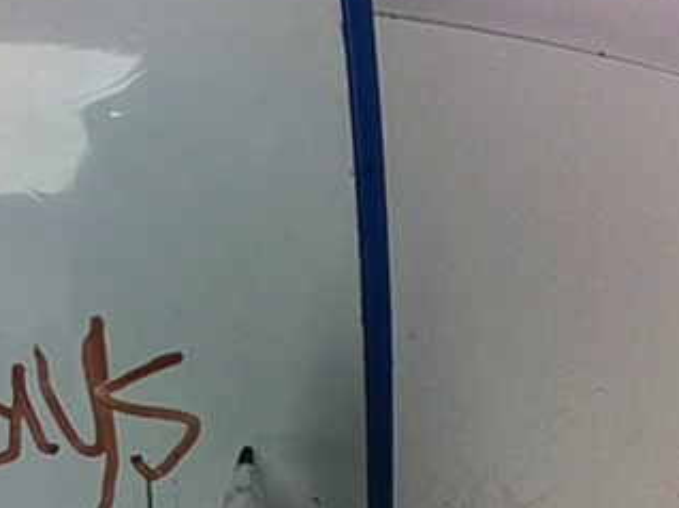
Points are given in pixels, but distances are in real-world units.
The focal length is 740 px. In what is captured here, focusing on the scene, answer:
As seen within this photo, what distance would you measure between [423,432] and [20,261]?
16.7 cm

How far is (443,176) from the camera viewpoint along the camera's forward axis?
0.357 metres

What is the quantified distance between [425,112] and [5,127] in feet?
0.967

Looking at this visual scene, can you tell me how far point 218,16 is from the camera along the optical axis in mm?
127

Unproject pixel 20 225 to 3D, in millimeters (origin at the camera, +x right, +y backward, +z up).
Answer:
(-60, -129, 6)

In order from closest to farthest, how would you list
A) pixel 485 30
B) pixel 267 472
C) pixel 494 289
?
pixel 267 472, pixel 494 289, pixel 485 30

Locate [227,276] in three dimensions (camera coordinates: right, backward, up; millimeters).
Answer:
(-21, -139, -4)

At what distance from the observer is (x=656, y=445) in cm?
25.8

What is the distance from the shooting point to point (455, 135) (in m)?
0.381

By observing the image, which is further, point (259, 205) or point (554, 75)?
point (554, 75)

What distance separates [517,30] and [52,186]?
0.451m

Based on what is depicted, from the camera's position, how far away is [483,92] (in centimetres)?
41.3

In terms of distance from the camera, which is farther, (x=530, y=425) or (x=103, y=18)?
(x=530, y=425)

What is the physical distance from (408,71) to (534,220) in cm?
13.3

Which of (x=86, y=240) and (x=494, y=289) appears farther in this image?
(x=494, y=289)

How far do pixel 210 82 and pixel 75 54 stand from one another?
0.025 m

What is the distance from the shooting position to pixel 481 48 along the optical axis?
1.474 ft

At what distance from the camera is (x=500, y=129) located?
38.9 cm

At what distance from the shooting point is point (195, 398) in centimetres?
14.4

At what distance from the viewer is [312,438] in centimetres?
15.1

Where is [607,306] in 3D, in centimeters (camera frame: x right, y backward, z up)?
(11.6, -30.6, -2.0)

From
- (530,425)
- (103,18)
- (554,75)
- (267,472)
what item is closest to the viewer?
(103,18)
